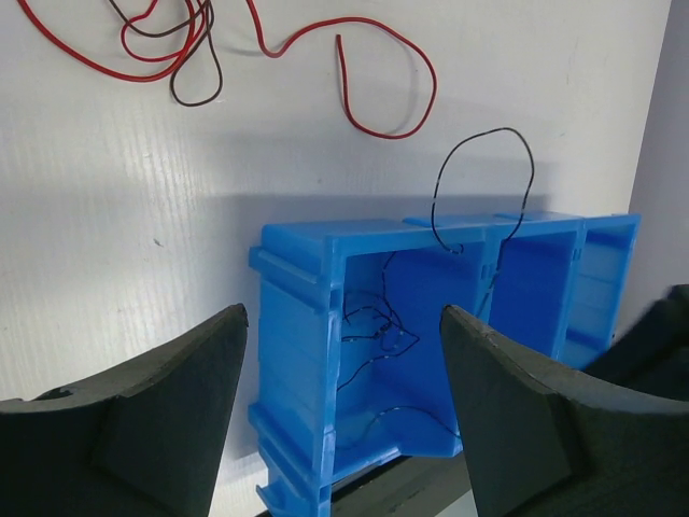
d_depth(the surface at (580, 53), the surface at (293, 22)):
9.5 in
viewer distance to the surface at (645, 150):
29.8 in
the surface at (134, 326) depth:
11.1 in
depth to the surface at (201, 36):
10.4 in
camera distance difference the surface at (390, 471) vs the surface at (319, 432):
9.4 in
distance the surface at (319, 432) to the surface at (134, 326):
5.6 in
